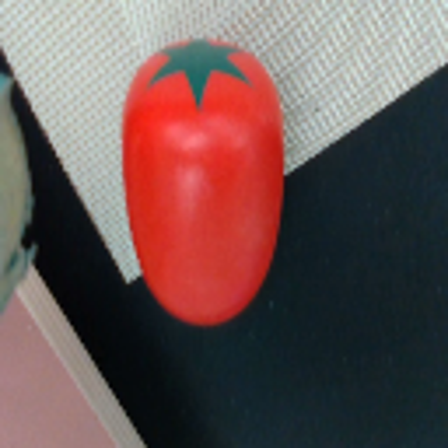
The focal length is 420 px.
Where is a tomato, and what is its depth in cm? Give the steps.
Location: (204, 127)
Opposite edges: (127, 182), (281, 182)
Span in pixels = 281 - 127 = 154 px
Physical span ≈ 4.3 cm
Distance from the camera = focal length · physical span / span in pixels = 420 · 4.3 / 154 = 11.7 cm
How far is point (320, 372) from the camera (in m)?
0.177
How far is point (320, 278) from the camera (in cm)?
16.3
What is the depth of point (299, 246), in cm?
15.9
